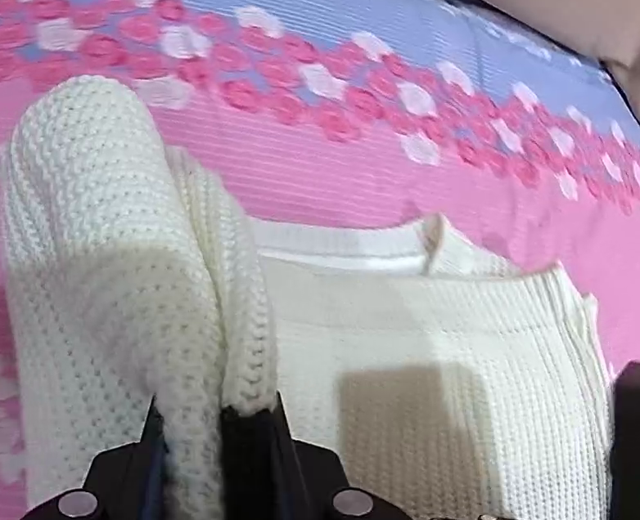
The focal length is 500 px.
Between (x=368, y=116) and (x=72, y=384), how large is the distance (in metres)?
0.304

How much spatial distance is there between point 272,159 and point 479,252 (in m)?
0.147

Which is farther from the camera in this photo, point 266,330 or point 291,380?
point 291,380

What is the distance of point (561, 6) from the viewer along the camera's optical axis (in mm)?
515

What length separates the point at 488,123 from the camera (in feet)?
1.439

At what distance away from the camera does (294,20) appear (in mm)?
389

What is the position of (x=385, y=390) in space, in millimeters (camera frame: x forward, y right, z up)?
(248, 35, -65)

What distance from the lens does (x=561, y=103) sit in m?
0.528

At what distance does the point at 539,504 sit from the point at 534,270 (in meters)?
0.178

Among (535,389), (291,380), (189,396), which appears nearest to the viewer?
(189,396)

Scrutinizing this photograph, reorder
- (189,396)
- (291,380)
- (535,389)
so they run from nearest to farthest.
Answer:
(189,396)
(291,380)
(535,389)

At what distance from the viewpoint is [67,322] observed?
0.396 ft

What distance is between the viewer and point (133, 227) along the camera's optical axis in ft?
0.397

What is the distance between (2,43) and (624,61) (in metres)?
0.734

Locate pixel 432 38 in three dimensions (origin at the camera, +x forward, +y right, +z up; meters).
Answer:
(0.464, 0.121, 0.220)

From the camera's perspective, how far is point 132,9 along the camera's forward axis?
32.1cm

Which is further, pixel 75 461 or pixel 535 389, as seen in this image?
pixel 535 389

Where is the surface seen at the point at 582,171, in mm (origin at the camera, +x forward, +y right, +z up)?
(488, 288, 96)

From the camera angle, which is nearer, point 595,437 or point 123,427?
point 123,427

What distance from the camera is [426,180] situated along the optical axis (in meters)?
0.361

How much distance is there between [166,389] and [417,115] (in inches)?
13.52

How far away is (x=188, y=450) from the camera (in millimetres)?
100

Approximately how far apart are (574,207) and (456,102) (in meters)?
0.152
